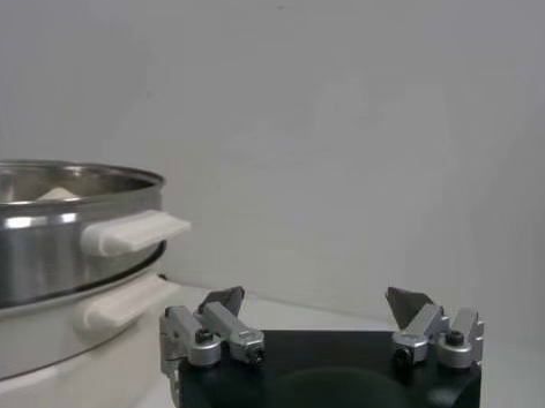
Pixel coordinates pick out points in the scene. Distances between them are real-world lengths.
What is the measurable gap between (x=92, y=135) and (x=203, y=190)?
244 mm

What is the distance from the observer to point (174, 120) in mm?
652

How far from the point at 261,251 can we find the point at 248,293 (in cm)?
7.9

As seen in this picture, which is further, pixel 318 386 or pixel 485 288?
pixel 485 288

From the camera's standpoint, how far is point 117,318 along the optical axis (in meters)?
0.291

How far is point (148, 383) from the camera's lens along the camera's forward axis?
1.347ft

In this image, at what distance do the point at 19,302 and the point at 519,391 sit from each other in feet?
1.696

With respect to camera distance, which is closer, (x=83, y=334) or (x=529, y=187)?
(x=83, y=334)

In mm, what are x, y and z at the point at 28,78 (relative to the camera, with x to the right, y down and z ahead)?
(-460, -237, 744)

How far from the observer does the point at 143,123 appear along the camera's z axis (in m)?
0.673

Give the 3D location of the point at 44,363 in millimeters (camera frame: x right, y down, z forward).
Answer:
(-170, 120, 293)

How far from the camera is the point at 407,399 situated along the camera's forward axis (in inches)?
4.75

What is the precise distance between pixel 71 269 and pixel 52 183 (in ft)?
0.858

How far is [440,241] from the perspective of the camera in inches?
21.03

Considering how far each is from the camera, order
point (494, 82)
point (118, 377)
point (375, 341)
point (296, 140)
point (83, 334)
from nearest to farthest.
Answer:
point (375, 341)
point (83, 334)
point (118, 377)
point (494, 82)
point (296, 140)

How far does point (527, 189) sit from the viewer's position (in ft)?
1.594

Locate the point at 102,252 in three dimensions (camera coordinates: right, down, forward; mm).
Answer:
(-126, 37, 290)

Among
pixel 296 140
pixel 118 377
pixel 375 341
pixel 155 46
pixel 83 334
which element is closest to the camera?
pixel 375 341

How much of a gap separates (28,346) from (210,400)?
227 millimetres

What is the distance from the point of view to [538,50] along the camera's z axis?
0.459 meters

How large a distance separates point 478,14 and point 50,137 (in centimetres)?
75.3

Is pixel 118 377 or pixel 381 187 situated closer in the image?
pixel 118 377

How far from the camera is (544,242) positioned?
19.25 inches
